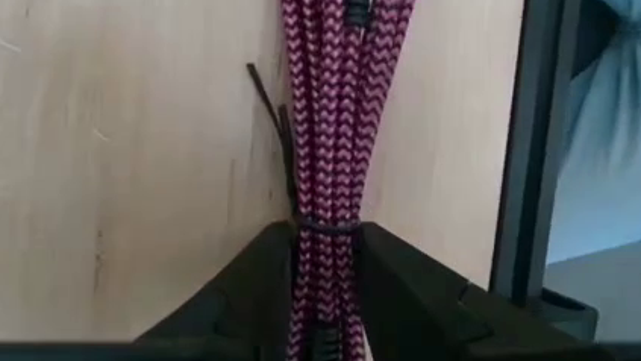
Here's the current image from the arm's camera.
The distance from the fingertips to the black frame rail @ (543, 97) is 78 mm.
